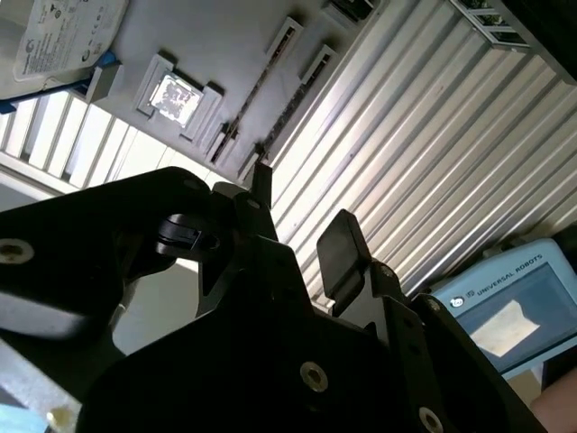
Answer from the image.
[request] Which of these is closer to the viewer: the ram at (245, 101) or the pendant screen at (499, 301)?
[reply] ram
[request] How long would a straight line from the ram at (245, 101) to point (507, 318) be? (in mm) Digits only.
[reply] 408
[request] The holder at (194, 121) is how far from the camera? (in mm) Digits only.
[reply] 326
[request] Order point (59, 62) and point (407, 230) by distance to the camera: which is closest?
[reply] point (59, 62)
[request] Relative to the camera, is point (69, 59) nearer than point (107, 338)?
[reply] No.
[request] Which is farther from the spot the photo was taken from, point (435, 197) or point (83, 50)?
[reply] point (435, 197)
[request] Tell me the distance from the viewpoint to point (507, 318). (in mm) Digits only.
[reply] 443
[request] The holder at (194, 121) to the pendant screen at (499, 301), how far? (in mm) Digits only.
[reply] 403
